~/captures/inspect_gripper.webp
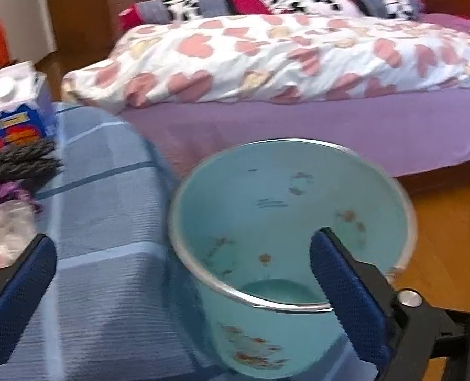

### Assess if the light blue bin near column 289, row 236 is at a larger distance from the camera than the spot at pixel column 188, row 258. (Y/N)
Y

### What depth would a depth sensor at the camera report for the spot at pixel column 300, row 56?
79 cm

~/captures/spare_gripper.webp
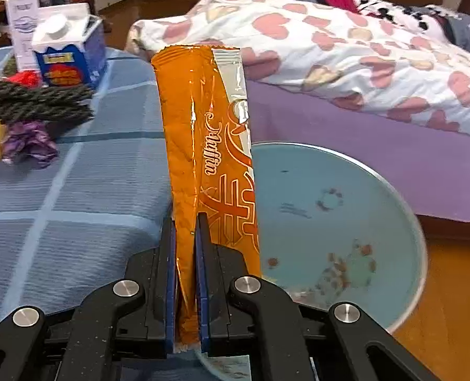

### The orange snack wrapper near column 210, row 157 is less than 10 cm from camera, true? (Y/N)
N

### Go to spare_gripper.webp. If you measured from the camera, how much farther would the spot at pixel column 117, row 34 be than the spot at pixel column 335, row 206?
206 cm

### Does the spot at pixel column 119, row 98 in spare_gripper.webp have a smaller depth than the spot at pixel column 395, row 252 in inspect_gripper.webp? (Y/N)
N

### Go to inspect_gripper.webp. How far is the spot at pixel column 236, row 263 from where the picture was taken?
44 cm

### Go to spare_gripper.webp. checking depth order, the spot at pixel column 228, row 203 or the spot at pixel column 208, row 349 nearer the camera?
the spot at pixel column 208, row 349

